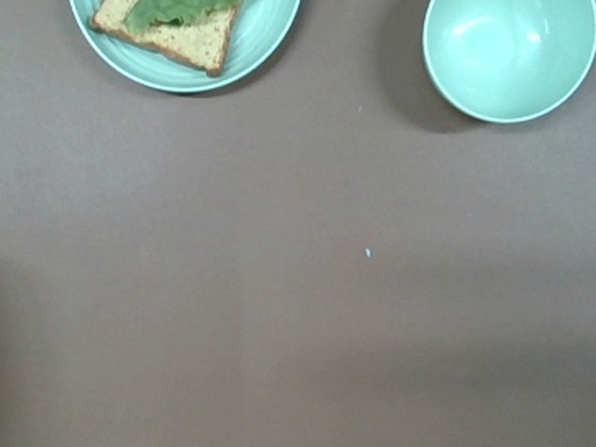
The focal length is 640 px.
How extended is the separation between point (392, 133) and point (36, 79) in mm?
316

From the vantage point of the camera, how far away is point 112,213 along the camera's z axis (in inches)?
22.19

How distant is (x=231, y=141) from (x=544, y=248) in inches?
11.59

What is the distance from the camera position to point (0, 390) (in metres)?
0.563

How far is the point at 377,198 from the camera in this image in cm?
57.8

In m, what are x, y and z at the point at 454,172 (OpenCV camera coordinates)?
(0.136, -0.043, 0.581)

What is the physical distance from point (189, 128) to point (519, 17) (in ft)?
0.961

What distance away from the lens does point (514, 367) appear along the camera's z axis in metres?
0.592

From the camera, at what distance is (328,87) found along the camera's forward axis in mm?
572

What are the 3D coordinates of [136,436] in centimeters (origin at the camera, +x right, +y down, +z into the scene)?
(-15.2, 20.1, 57.3)

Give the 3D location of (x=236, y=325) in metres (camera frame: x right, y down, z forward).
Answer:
(-0.056, 0.093, 0.574)

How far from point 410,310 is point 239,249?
6.46 inches

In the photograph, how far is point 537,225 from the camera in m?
0.588

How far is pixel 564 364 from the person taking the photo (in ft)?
1.950

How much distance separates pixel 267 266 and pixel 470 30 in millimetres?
263

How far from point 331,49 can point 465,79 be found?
0.382ft

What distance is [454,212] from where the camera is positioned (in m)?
0.583

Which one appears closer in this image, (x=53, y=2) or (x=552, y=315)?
(x=53, y=2)

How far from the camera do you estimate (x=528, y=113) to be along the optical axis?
1.818 ft
